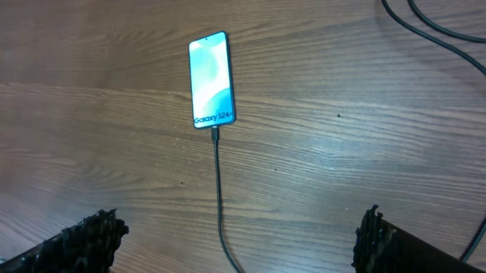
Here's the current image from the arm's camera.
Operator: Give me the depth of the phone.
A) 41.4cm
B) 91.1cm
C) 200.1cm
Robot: A
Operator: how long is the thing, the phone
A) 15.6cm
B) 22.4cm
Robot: A
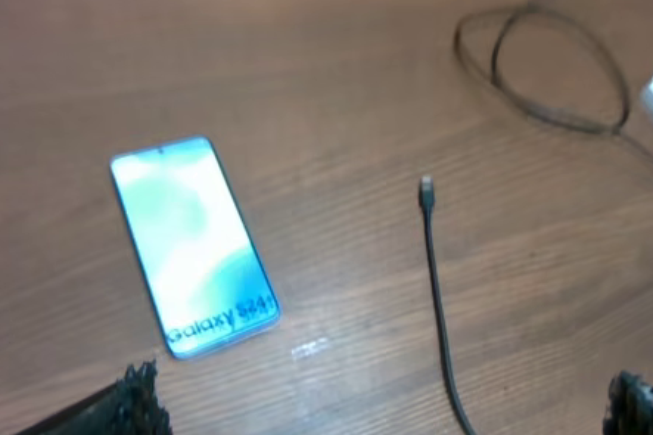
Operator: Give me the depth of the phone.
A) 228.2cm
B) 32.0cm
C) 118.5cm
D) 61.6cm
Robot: B
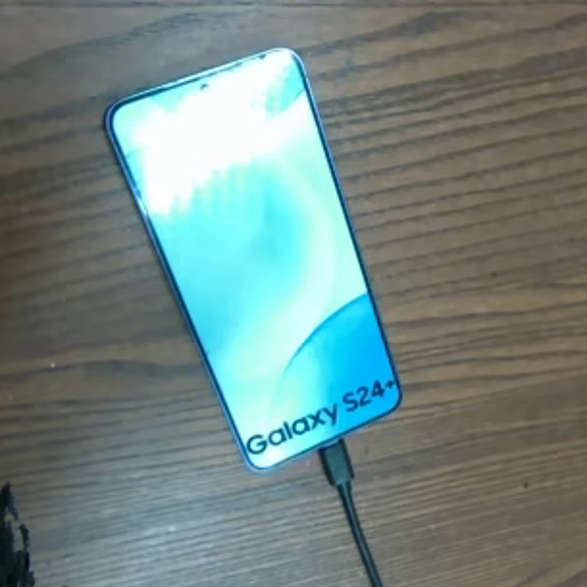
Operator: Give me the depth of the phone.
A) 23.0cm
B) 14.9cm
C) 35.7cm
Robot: A
